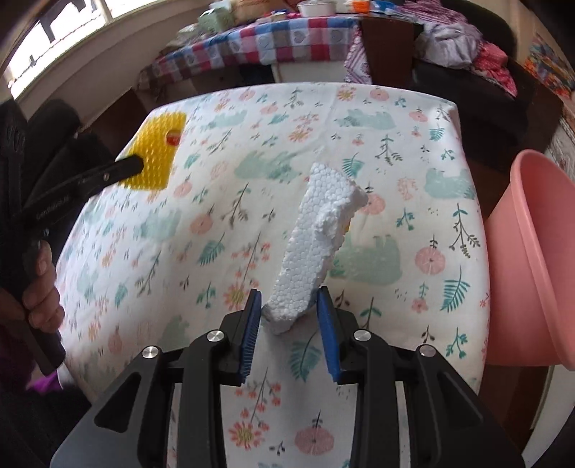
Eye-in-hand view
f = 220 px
does the camera sit more than 7 in from the white styrofoam chunk @ (316, 234)
Answer:
No.
depth from camera for the surface at (337, 154)
Use a full sentence.
Answer:
In camera coordinates, the surface at (337, 154) has a depth of 7.5 in.
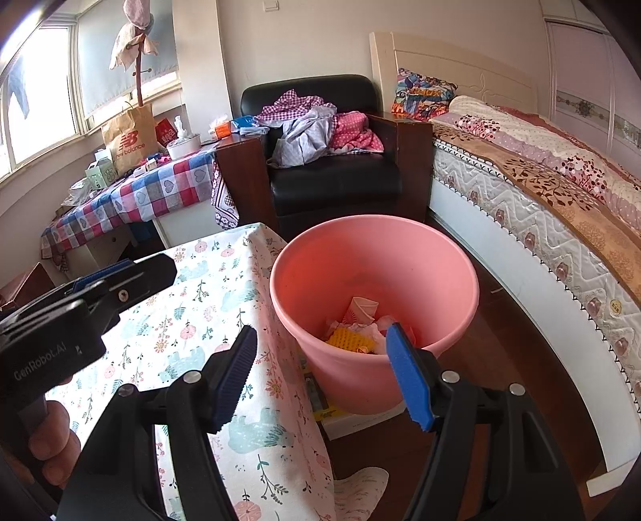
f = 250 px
does the camera sit more than 6 in from the trash @ (361, 331)
Answer:
Yes.
depth from camera for the surface at (359, 347)
Use a full sentence.
Answer:
In camera coordinates, the surface at (359, 347) has a depth of 12.2 in.
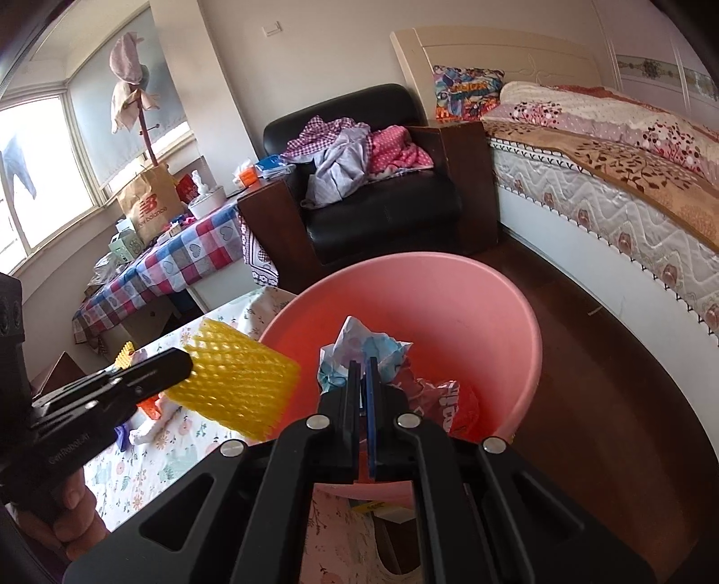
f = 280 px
does the camera sit more than 12 in from the crumpled paper wrapper @ (359, 348)
Answer:
No.
depth from camera for the surface at (407, 527)
Use a full sentence.
Answer:
In camera coordinates, the surface at (407, 527) has a depth of 16.1 in.
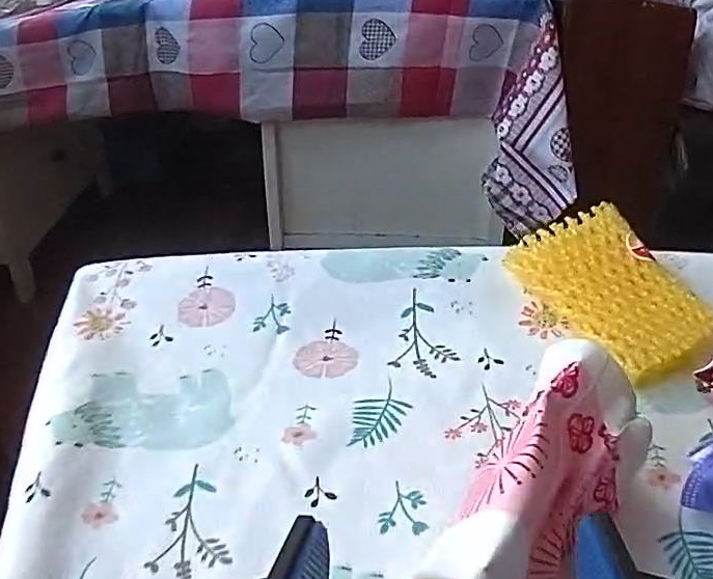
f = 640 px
does the camera sit more than 3 in from the squashed pink-and-white paper cup @ (546, 484)
Answer:
Yes.
depth from camera for the surface at (542, 111)
Use a full sentence.
Answer:
In camera coordinates, the surface at (542, 111) has a depth of 32.5 in.
